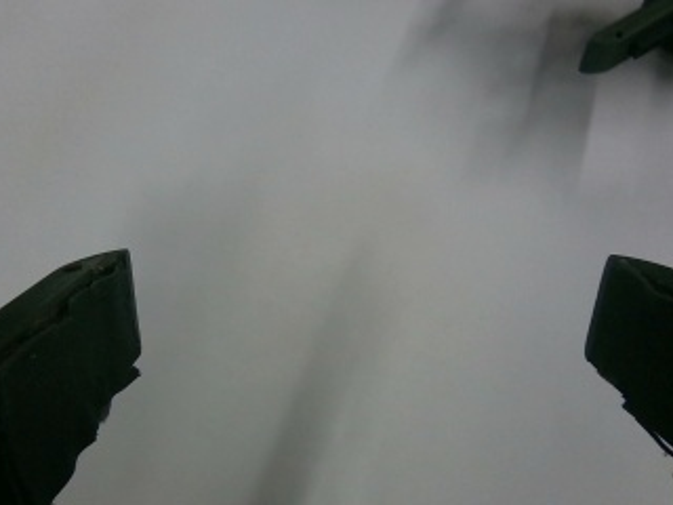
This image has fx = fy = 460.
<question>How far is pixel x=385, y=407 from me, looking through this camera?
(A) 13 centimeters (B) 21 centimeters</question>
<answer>B</answer>
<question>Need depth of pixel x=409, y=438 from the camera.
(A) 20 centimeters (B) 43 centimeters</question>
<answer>A</answer>
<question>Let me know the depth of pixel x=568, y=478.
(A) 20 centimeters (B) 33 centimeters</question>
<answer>A</answer>
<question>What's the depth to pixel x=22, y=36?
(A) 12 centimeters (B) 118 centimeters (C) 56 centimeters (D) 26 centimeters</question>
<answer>D</answer>
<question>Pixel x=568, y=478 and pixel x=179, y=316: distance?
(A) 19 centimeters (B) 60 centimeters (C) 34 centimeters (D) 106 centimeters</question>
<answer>A</answer>
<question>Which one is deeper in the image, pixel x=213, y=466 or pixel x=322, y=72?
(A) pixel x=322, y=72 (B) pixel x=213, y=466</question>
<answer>A</answer>
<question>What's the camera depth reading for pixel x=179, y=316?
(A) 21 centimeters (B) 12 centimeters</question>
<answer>A</answer>
